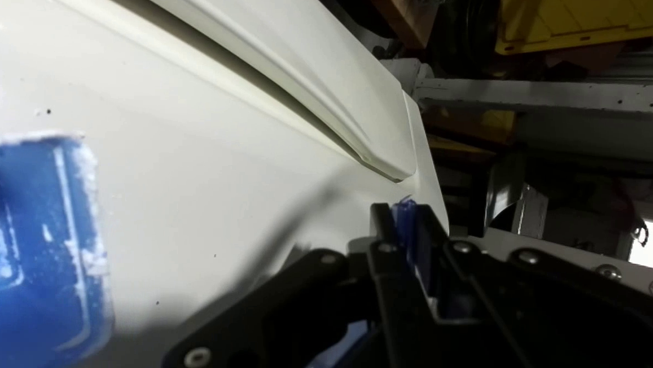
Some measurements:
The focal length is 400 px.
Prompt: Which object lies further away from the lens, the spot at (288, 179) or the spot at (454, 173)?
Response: spot at (454, 173)

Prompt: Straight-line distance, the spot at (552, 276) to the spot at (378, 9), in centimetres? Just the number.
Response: 45.1

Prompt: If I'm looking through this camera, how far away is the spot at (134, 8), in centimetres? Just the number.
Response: 18.0

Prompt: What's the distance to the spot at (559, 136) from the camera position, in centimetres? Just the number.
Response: 232.6

